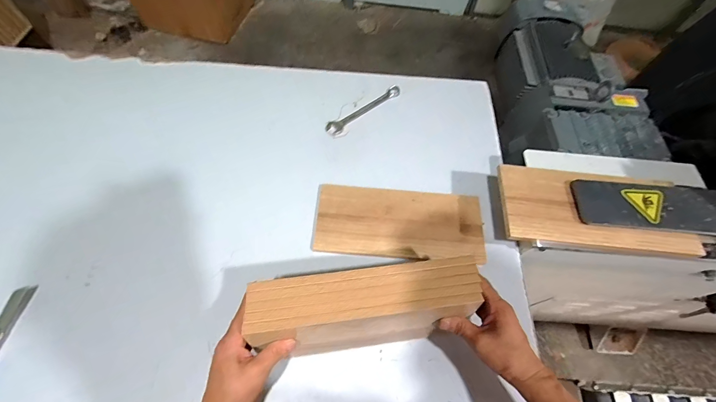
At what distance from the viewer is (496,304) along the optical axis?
0.418m

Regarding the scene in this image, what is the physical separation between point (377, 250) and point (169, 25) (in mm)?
2442

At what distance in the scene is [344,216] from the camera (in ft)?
1.927

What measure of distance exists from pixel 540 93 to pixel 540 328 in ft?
3.698

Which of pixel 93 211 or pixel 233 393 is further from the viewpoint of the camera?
pixel 93 211

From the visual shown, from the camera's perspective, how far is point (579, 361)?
54.72 inches

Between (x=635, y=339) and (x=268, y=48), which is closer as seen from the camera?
(x=635, y=339)

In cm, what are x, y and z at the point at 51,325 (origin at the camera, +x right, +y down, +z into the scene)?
(-46.5, 18.8, 48.6)

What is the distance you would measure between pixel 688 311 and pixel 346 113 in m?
1.037

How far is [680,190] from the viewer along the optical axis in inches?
21.00

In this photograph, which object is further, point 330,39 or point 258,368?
point 330,39

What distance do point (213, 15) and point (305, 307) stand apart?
92.17 inches

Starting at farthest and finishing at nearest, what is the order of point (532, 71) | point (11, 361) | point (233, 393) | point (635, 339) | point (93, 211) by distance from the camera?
1. point (635, 339)
2. point (532, 71)
3. point (93, 211)
4. point (11, 361)
5. point (233, 393)

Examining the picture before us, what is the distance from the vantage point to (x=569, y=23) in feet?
2.965

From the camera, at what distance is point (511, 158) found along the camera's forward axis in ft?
2.525

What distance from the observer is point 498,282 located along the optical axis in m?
0.546

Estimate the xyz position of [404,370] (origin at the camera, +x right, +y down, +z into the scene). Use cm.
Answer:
(7.1, 26.0, 49.0)

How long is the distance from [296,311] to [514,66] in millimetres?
843

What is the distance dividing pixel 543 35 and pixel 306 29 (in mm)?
2015

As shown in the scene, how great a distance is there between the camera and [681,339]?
1.422m

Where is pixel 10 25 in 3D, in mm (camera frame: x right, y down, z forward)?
(-1910, -966, 1761)

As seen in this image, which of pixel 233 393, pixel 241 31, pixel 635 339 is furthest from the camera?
pixel 241 31

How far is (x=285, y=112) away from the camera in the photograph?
2.338 ft
